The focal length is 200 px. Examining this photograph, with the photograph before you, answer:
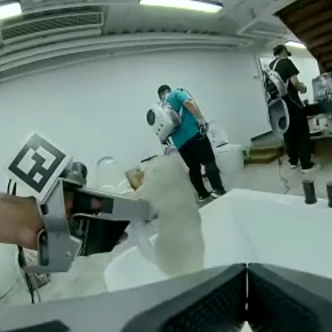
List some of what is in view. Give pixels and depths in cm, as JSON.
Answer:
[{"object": "duster", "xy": [168, 202], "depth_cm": 27.7}]

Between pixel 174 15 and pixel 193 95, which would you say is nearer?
pixel 174 15

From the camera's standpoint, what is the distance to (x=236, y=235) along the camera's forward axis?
935 mm

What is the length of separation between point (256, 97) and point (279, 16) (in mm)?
1844

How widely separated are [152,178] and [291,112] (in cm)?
253.1

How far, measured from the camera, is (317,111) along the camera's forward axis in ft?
6.48

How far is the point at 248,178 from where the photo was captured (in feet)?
9.48

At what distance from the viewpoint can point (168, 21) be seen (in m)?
2.99

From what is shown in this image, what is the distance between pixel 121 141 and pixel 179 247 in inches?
117.56

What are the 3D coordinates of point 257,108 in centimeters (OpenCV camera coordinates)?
(201.0, -134.0, 413.4)

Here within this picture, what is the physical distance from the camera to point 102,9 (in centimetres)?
223.1

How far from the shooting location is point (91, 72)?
296.2 cm

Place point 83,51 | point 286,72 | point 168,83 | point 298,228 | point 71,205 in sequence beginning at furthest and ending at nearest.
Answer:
1. point 168,83
2. point 83,51
3. point 286,72
4. point 298,228
5. point 71,205

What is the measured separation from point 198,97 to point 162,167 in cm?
356.1

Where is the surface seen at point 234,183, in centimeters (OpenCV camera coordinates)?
(101.3, 27.3, 294.9)

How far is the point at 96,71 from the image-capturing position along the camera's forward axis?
9.811 feet

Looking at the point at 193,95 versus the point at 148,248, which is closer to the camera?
the point at 148,248

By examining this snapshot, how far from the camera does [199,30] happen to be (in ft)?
10.83
